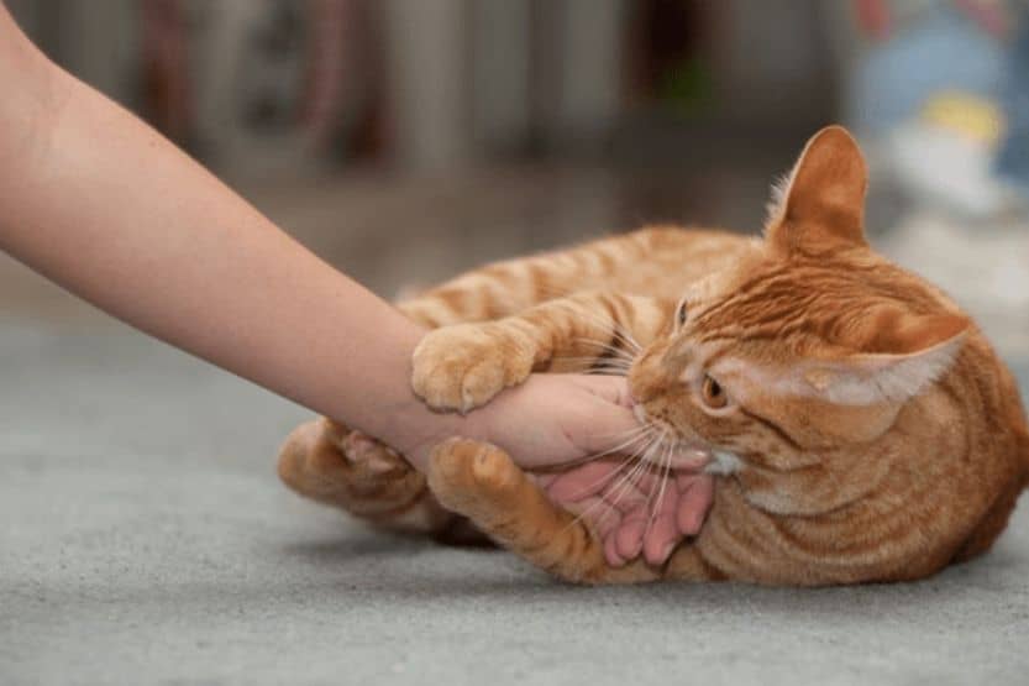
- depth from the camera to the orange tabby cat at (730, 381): 117.0 cm
